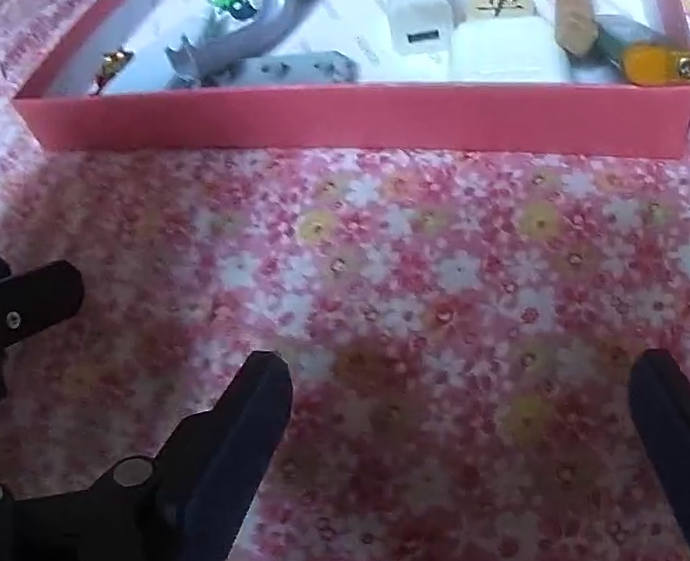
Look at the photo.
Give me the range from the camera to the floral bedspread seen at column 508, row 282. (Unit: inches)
Approx. 6.0 inches

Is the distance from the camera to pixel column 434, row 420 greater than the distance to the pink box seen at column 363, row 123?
No

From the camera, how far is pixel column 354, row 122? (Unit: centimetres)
Approx. 17.9 centimetres

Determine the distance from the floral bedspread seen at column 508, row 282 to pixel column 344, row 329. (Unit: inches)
Approx. 1.9 inches

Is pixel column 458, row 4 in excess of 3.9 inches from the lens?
Yes

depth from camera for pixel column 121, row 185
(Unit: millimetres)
Approx. 217 millimetres

